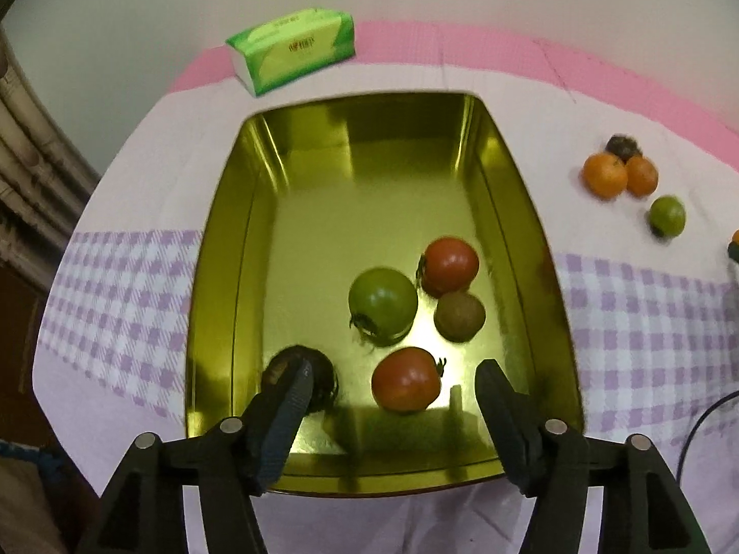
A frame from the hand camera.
Query: Width of the green fruit at column 383, row 300 please. Measure in centimetres.
Result: Somewhere near 3.6 centimetres.
Query: Quick check: the dark fruit at column 460, row 316 wider than 4 centimetres? (Y/N)
Result: N
Query: Tell me the width of the red-orange tomato at column 448, row 265 in the real world. Measure in centimetres.
Result: About 3.6 centimetres across.
Query: Which is closer: the green tissue pack, the dark fruit at column 460, row 316?
Result: Pretty sure it's the dark fruit.
